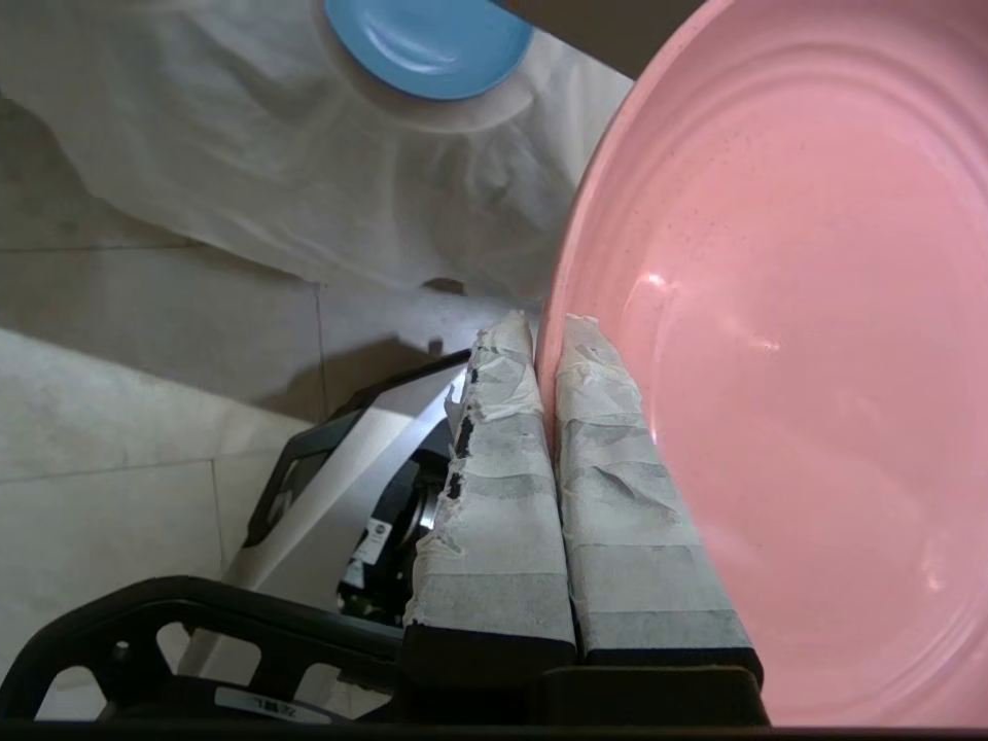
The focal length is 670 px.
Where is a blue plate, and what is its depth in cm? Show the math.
Pixel: (429, 41)
Edges: (347, 50), (526, 50)
Size in pixels = 526 - 347 = 179 px
Real size ~ 15.9 cm
Distance from the camera = focal length * real size / size in pixels = 670 * 15.9 / 179 = 59.5 cm
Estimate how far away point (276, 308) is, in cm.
104.3
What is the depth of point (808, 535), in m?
0.171
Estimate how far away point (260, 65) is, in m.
0.566
